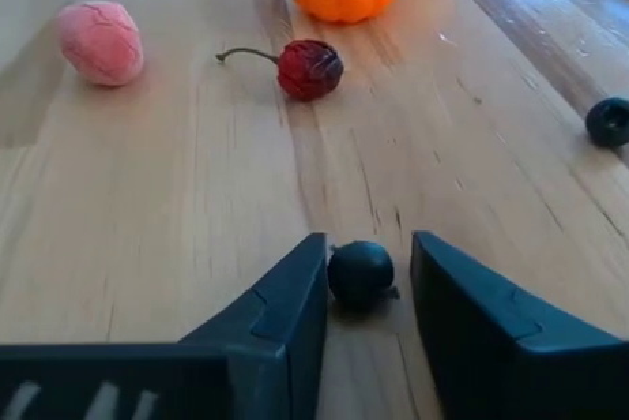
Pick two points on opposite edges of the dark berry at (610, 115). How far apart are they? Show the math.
Actual size ≈ 1.5 cm
Opposite edges: (602, 99), (624, 143)
Size in the image = sqrt((624 - 602)^2 + (143 - 99)^2) = 49 px
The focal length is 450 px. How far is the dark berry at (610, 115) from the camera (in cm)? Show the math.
Depth = focal length * actual size / size in the image = 450 * 1.5 / 49 = 13.8 cm
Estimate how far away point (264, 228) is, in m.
0.12
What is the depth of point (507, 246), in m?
0.12
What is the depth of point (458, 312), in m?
0.08
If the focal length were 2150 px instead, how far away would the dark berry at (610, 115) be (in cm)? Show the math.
Depth = focal length * actual size / size in the image = 2150 * 1.5 / 49 = 65.8 cm
